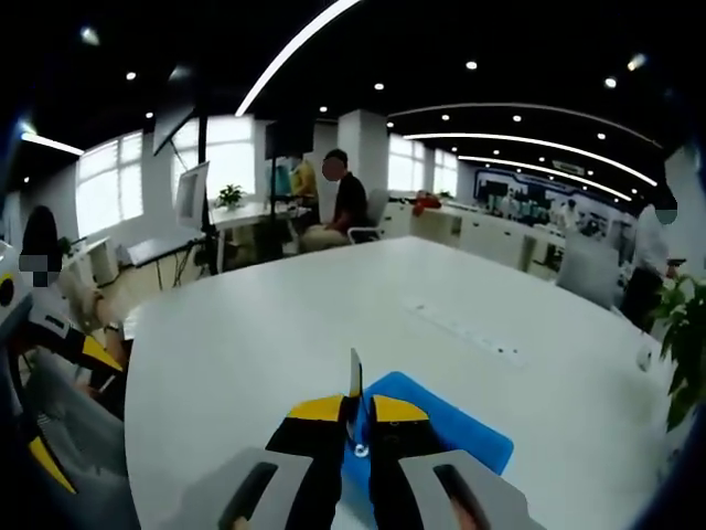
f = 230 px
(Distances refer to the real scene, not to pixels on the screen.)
The estimated distance from pixel x=547, y=267 to pixel x=202, y=283 is 470 cm.
As far as I can tell, pixel x=495, y=136 is 327 cm from the camera.
Looking through the camera, pixel x=438, y=341 is about 39 cm away.
Between pixel x=462, y=325 and pixel x=202, y=283, the object deeper in the scene is pixel x=202, y=283.
